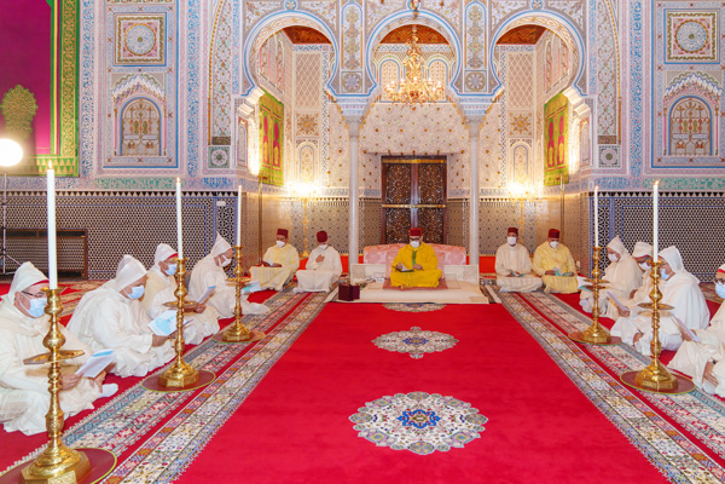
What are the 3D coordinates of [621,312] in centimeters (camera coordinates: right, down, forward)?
(204, 56, 422)

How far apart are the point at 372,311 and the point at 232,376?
2.47m

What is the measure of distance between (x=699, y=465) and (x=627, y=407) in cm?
67

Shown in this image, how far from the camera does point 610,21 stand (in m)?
7.70

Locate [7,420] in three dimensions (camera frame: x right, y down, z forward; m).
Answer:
(-1.77, 0.89, 2.68)

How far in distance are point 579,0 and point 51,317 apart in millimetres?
8014

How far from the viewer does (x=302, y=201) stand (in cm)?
1189

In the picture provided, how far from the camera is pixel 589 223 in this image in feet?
26.2

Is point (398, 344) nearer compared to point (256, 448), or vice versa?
point (256, 448)

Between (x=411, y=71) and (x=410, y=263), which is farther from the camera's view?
(x=411, y=71)

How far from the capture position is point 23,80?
312 inches

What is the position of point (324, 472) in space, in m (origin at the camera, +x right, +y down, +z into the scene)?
(-0.16, 0.95, 2.22)

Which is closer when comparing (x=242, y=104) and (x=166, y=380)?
(x=166, y=380)

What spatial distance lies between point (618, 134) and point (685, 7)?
6.80ft

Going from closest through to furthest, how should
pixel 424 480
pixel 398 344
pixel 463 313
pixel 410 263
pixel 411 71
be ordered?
pixel 424 480
pixel 398 344
pixel 463 313
pixel 410 263
pixel 411 71

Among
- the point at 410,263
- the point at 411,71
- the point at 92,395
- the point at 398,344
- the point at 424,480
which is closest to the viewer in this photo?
the point at 424,480

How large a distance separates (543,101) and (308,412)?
9869mm

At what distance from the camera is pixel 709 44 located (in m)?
7.73

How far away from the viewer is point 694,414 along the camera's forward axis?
2.84 m

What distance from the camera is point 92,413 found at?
2.85m

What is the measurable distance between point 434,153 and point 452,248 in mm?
4678

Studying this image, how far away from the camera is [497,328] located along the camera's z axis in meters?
4.90

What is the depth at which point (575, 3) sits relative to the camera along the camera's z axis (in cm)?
768
